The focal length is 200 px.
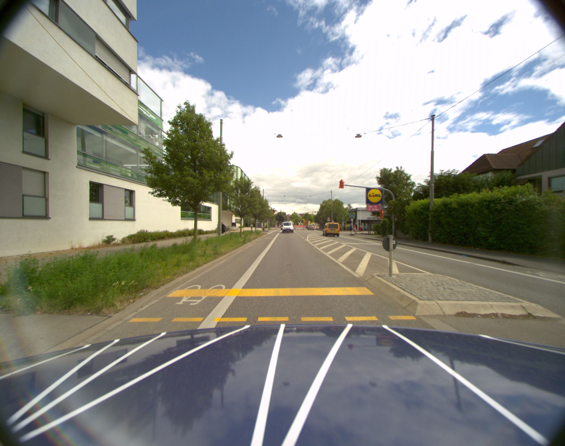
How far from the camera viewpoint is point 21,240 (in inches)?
343

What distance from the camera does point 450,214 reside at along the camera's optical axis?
13690mm

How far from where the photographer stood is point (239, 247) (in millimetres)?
13294

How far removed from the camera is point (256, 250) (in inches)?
507

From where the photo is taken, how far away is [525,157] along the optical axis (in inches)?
840

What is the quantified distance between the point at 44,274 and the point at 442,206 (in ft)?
63.0

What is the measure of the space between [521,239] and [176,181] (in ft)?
57.8

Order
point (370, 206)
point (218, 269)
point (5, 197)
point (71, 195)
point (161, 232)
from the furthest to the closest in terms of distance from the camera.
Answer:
point (370, 206) → point (161, 232) → point (71, 195) → point (5, 197) → point (218, 269)

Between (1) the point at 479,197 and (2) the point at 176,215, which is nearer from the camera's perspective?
(1) the point at 479,197

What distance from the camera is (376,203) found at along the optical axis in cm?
3538

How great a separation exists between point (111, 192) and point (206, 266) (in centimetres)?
1085

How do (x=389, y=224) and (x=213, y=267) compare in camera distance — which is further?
(x=389, y=224)

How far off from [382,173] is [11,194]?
35.8 m

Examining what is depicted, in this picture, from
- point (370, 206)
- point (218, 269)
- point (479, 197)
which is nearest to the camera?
point (218, 269)

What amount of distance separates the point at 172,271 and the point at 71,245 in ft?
28.8

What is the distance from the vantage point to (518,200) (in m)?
9.73

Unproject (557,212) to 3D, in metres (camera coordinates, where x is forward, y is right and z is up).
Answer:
(8.25, 11.40, 0.51)

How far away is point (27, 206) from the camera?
29.4ft

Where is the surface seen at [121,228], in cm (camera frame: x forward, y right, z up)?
(1399, -1140, -25)

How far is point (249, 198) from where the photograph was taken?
2037 centimetres

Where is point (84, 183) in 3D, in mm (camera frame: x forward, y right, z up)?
(11389, -11409, 2423)

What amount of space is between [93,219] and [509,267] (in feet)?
68.9

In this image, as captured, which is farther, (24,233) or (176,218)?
(176,218)
